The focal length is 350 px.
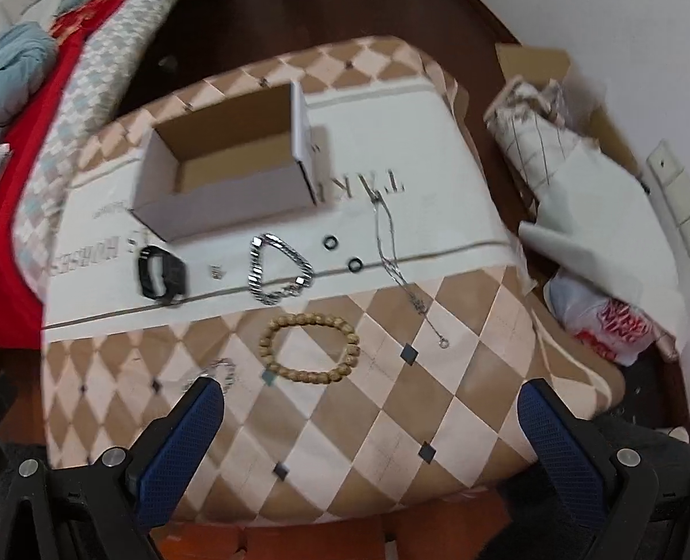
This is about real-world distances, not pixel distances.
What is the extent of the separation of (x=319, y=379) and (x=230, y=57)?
4.757 ft

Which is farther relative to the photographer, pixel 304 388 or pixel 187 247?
pixel 187 247

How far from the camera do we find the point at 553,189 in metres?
0.60

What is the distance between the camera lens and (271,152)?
1.257 feet

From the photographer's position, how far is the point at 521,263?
0.32m

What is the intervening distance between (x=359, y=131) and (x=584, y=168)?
1.769 feet

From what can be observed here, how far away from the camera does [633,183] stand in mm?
557

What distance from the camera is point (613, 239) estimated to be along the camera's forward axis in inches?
20.92

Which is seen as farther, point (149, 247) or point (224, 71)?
point (224, 71)

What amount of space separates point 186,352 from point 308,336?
12.4 cm

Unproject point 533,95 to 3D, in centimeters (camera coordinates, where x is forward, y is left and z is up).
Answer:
(64.7, -42.2, 42.5)

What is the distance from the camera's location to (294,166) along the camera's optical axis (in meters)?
0.29

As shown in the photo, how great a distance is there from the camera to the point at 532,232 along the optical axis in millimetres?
637

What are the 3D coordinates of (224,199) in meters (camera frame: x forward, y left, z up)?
(0.314, 0.113, 0.075)

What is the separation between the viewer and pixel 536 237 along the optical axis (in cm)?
63.2

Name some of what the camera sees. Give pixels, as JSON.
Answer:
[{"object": "beaded bracelet", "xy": [310, 346]}]

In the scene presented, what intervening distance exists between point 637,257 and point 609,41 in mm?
544

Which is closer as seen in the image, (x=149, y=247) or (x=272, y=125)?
(x=149, y=247)
